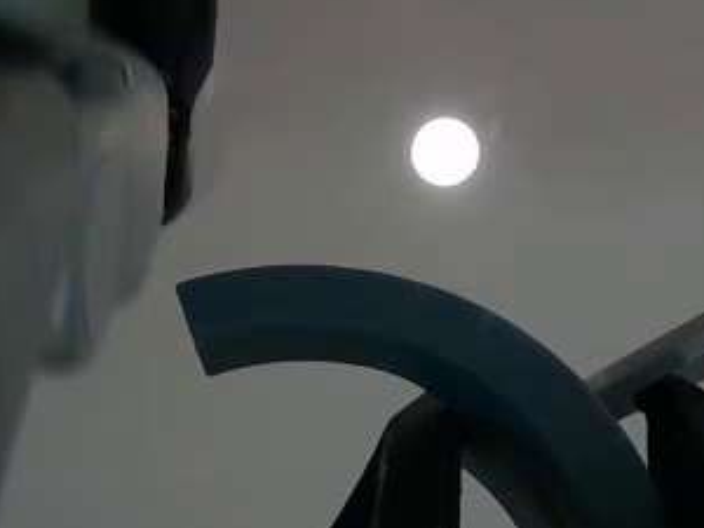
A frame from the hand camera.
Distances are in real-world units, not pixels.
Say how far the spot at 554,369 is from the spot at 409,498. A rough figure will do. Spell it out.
Two centimetres
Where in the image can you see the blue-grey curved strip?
430,350
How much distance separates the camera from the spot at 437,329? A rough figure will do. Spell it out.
Nine centimetres
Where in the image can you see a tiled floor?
No tiled floor in this image
